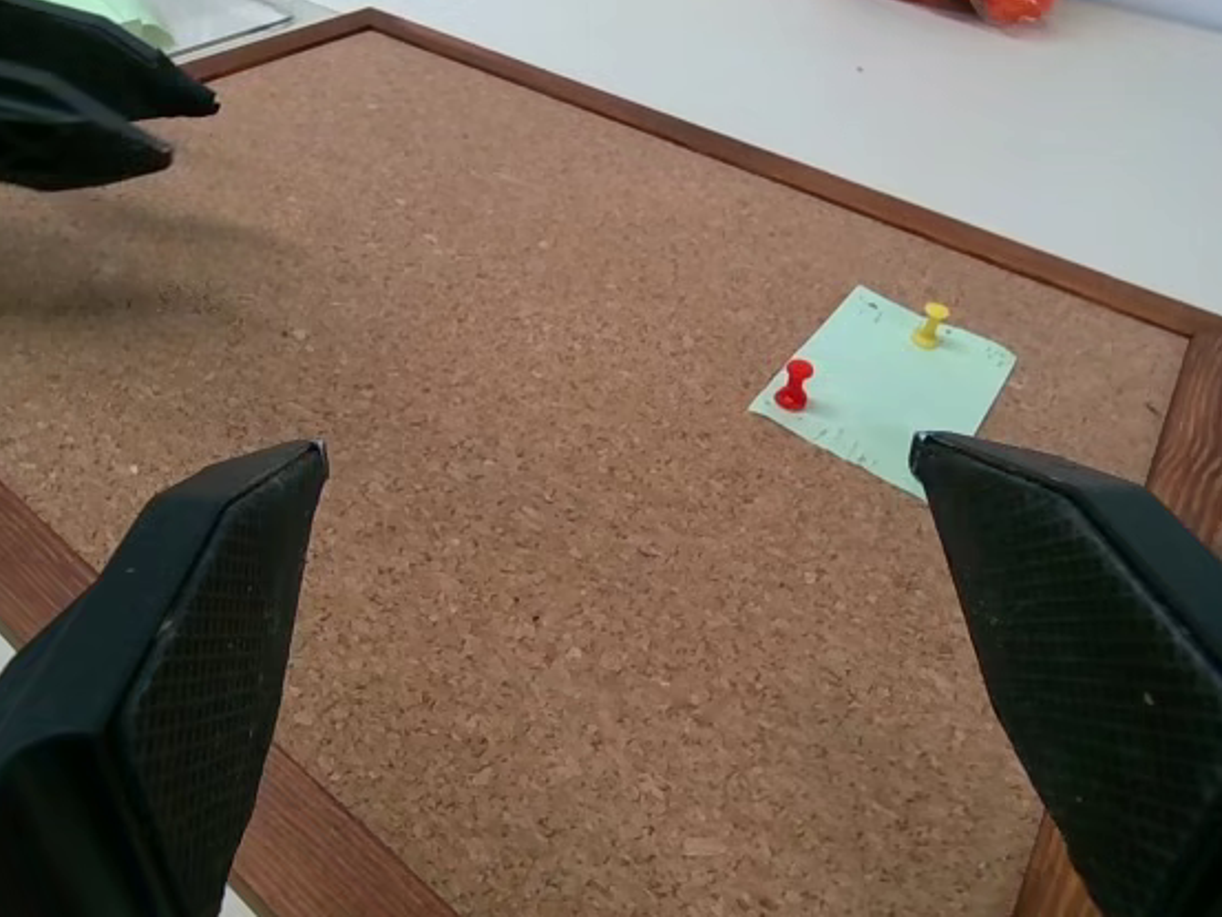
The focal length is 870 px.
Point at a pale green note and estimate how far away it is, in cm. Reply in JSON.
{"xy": [878, 387], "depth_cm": 23.0}
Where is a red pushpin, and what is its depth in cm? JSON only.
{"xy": [798, 370], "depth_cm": 21.5}
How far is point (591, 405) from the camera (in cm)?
21.8
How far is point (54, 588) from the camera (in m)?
0.17
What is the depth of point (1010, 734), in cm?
8.4
